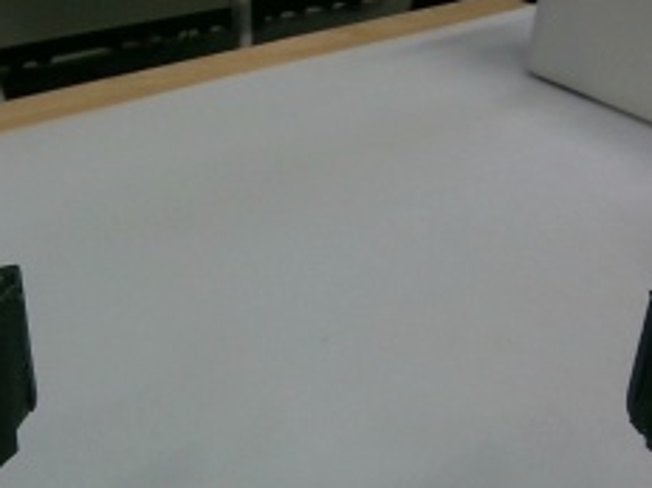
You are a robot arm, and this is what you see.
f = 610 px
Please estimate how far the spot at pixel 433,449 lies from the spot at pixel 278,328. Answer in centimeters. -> 8.0 centimeters.
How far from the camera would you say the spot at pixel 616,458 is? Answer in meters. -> 0.217 meters.
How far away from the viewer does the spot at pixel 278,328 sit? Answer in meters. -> 0.257 meters.
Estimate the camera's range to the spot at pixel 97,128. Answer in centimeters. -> 39.4 centimeters.
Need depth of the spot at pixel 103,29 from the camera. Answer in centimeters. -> 168.0 centimeters.
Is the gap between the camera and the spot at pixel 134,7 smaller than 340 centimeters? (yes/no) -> Yes.
